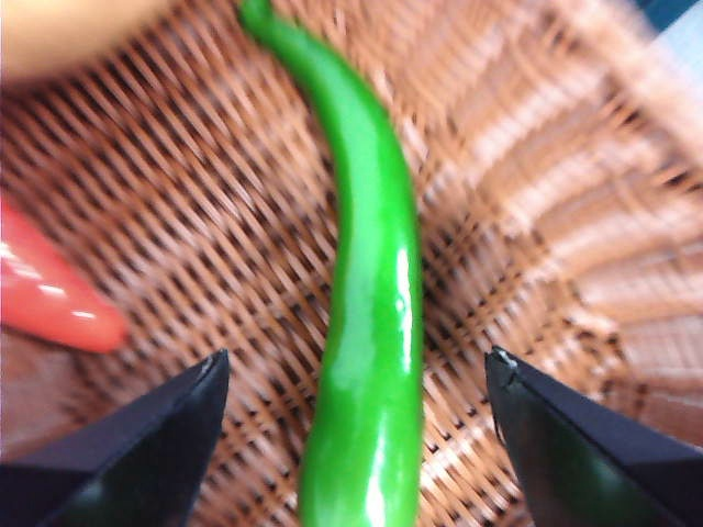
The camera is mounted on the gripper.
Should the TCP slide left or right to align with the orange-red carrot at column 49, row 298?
Left.

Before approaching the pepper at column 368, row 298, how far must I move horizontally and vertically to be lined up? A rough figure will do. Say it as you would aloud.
Zero centimetres to the right / two centimetres up.

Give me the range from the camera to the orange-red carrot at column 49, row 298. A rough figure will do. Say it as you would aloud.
Thirteen centimetres.

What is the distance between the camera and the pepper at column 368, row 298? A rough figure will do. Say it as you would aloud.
Thirteen centimetres.

